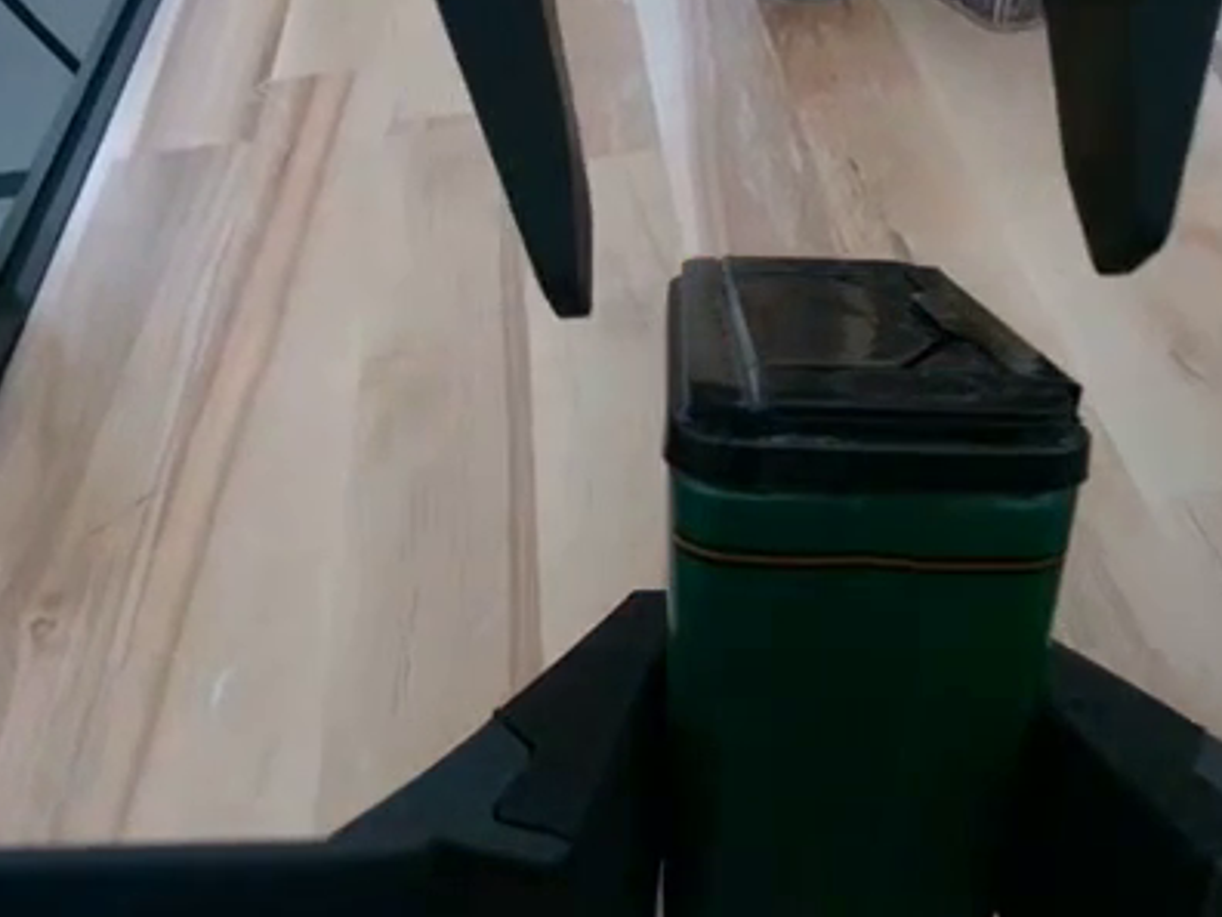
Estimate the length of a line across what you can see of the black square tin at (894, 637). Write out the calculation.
Real span ≈ 2.9 cm
Opposite edges: (668, 637), (1047, 637)
Span in the image = 1047 - 668 = 379 px
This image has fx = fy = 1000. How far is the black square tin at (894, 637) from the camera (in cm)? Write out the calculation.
Distance from the camera = focal length * real span / span in the image = 1000 * 2.9 / 379 = 7.7 cm
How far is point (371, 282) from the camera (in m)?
0.28
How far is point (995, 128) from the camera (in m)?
0.31
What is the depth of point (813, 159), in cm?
30.2
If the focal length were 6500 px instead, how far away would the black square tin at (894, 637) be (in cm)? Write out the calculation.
Distance from the camera = focal length * real span / span in the image = 6500 * 2.9 / 379 = 49.7 cm
